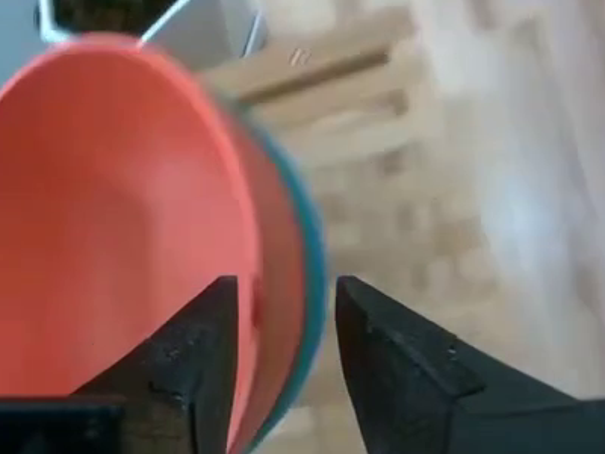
Prompt: Would a 53 millimetres advance of the TCP along its approach vector fall short of the red-orange bowl at (89, 221)?
A. No B. Yes
Response: B. Yes

Prompt: The red-orange bowl at (89, 221), left of the hand or right of it?
A. left B. right
Response: A. left

